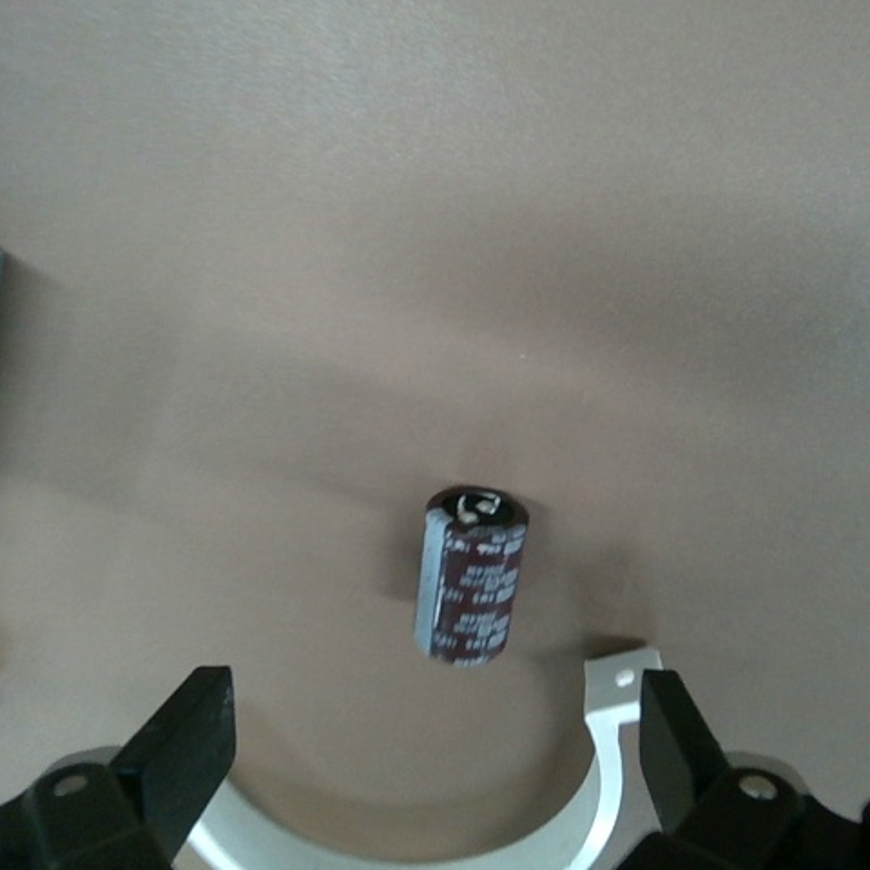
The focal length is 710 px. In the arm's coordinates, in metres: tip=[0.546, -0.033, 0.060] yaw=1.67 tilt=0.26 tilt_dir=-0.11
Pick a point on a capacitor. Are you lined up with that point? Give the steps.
Capacitor: pixel (477, 526)
Going straight down, the gripper lands at: (452, 609)
Gap right in the picture ≈ 0.007 m
Gap up in the picture ≈ 0.024 m
Picture right, in the arm's axes = (cos(yaw), sin(yaw)) = (cos(1.67), sin(1.67)) = (-0.099, 0.995)
Picture up, in the arm's axes = (-sin(yaw), cos(yaw)) = (-0.995, -0.099)
Move = gap right · picture right + gap up · picture up = 0.007 · (-0.099, 0.995) + 0.024 · (-0.995, -0.099) = (-0.025, 0.005) m
New position = tip + move = (0.546, -0.033) + (-0.025, 0.005) = (0.521, -0.028) m
Distance to move = √((-0.025)² + 0.005²) = 0.025 m
Lined up (within 0.02 m)? 0.025 ≥ 0.02, so no
